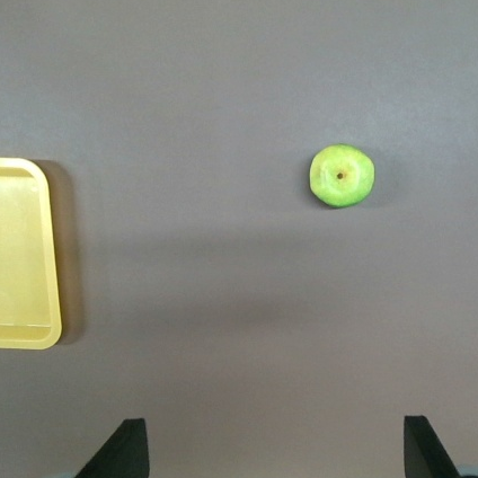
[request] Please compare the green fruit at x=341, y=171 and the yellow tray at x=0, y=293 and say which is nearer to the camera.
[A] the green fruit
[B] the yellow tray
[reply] [A] the green fruit
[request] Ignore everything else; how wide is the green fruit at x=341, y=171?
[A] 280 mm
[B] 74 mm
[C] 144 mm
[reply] [B] 74 mm
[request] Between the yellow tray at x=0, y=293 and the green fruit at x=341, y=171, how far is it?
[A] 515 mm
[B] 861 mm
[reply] [A] 515 mm
